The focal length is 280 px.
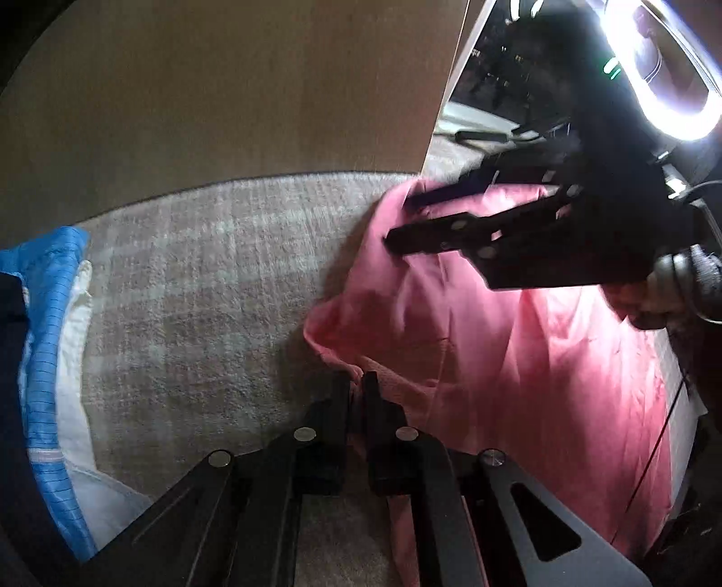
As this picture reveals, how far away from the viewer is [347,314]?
0.468 ft

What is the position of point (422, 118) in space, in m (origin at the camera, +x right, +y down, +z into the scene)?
(0.053, -0.151, 0.189)

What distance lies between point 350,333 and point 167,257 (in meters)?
0.124

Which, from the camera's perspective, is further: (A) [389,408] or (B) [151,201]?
(B) [151,201]

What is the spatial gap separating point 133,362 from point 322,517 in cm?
12.6

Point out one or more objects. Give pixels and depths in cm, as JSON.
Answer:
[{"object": "checked grey cover", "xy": [217, 289], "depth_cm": 14.1}, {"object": "pink garment", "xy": [519, 343], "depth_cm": 15.5}]

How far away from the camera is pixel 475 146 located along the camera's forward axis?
0.963 ft

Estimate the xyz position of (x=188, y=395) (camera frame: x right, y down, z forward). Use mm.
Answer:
(-84, 46, 113)

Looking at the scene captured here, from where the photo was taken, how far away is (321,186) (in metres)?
0.195

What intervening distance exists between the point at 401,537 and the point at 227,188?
24.3 cm

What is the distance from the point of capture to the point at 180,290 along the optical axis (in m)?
0.136

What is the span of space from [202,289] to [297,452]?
4.35 inches

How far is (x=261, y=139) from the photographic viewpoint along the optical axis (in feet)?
0.557

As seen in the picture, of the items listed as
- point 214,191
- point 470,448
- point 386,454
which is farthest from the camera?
point 214,191

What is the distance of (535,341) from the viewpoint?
0.511 ft

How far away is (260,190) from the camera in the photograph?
0.598 feet

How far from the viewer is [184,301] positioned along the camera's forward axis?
134 mm

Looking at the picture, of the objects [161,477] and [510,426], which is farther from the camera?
[510,426]
